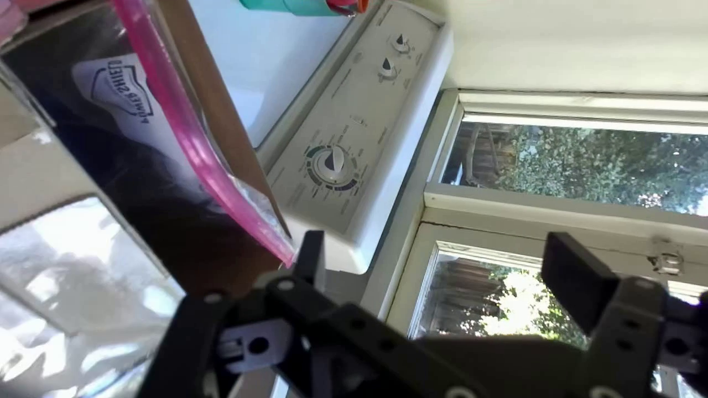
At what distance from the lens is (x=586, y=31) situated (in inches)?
38.22

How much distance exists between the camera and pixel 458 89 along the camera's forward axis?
121.1 centimetres

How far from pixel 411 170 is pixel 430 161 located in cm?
5.4

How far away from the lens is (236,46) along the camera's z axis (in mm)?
557

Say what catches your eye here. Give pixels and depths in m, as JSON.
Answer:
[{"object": "pink-edged bag", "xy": [130, 101], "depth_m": 0.229}]

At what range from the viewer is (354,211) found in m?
0.638

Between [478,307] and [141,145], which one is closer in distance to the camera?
[141,145]

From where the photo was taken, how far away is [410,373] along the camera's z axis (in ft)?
0.242

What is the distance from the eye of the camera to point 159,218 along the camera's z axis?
0.334 m

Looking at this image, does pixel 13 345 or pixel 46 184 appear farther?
pixel 13 345

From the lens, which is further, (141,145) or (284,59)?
(284,59)

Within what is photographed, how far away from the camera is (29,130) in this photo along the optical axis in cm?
16.1

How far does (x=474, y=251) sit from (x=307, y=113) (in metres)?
0.472

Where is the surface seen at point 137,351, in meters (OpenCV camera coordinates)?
(-0.135, 0.093, 0.250)

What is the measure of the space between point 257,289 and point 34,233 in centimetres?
13.2

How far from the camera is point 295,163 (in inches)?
25.87

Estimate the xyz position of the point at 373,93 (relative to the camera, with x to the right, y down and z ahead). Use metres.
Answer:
(0.032, -0.212, 0.800)

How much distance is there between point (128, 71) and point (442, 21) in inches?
37.15
